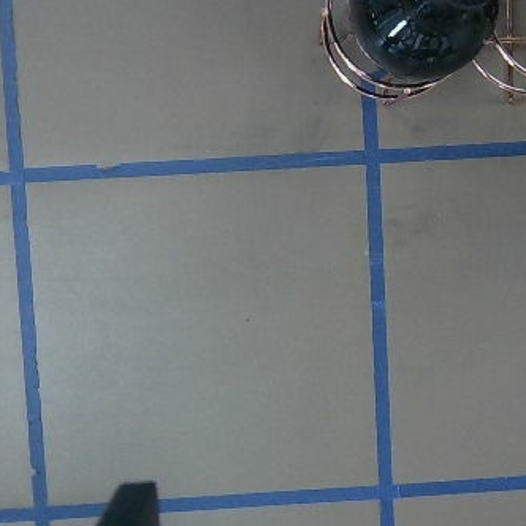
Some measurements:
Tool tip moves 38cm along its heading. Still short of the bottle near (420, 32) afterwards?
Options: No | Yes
No

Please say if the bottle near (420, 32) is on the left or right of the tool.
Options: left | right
right

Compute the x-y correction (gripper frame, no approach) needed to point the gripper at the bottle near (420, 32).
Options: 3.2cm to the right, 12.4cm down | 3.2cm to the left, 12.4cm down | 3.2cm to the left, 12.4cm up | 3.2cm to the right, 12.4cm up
3.2cm to the right, 12.4cm up

